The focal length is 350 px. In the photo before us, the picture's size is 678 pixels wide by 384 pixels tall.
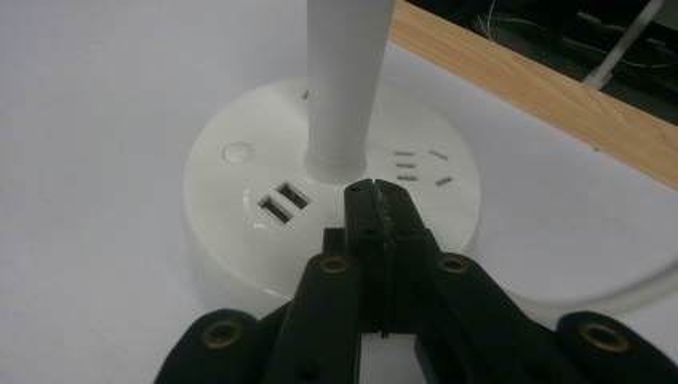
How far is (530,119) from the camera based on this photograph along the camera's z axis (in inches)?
8.26

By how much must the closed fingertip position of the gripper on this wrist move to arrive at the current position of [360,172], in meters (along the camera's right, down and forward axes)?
(0.000, -0.014, 0.020)

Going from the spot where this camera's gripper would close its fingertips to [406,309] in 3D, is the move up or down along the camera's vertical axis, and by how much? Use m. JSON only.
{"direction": "down", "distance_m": 0.020}

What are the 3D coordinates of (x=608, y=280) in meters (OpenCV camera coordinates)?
(0.116, 0.038, 0.148)

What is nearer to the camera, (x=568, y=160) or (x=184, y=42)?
(x=568, y=160)

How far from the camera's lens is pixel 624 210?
0.567ft

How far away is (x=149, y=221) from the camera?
0.493 feet

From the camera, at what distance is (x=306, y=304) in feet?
0.201

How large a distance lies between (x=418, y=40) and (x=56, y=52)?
255 mm

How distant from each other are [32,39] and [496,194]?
296 millimetres

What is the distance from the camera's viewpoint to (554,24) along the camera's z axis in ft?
5.124

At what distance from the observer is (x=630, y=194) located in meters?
0.180

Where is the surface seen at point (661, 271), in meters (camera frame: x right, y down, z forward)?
(0.143, 0.035, 0.153)

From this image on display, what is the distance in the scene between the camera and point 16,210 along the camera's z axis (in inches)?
5.85

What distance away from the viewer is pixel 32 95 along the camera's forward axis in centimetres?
19.1

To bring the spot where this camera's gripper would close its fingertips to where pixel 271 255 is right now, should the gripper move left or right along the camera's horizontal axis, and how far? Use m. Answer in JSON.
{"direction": "left", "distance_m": 0.031}

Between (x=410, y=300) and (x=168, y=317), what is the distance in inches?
3.76

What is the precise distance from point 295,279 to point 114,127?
0.466 ft

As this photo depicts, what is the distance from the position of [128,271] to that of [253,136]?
0.073 meters

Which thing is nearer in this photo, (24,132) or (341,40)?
(341,40)

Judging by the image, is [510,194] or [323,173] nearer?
[323,173]

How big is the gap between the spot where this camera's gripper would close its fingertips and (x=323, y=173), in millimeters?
26

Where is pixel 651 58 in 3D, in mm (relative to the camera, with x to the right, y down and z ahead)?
(1292, -550, 1427)

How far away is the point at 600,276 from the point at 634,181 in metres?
0.071

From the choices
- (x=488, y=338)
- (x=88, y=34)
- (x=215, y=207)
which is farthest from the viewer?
(x=88, y=34)

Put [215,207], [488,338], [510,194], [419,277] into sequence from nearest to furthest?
[488,338] < [419,277] < [215,207] < [510,194]

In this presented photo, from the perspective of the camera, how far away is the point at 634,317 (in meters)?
0.141
